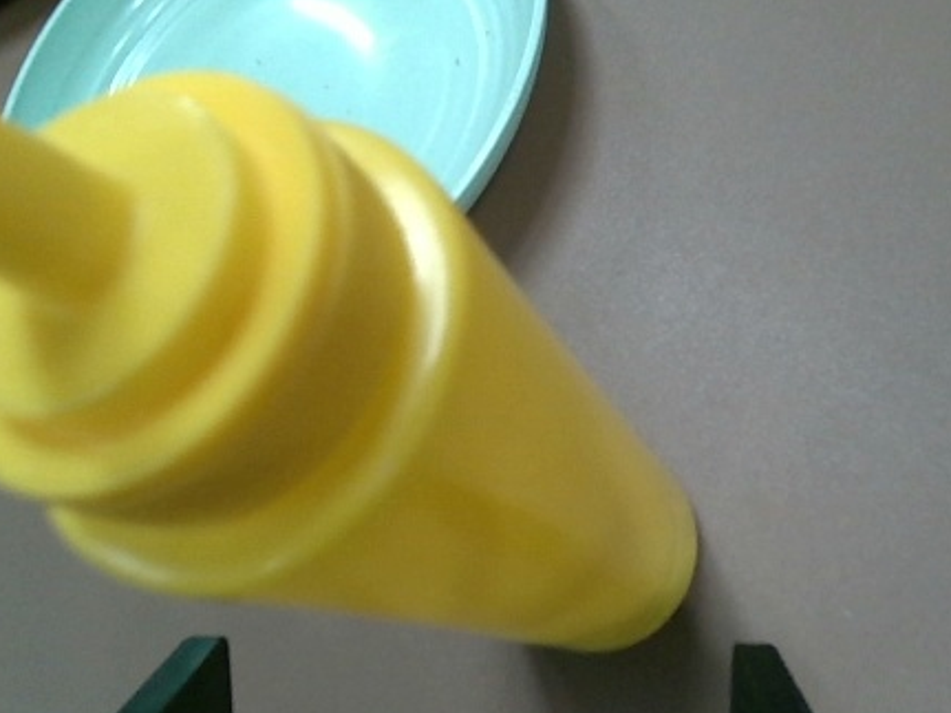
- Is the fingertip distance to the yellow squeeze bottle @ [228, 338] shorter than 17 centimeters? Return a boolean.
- True
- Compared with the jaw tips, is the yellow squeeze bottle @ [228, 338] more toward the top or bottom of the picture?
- Top
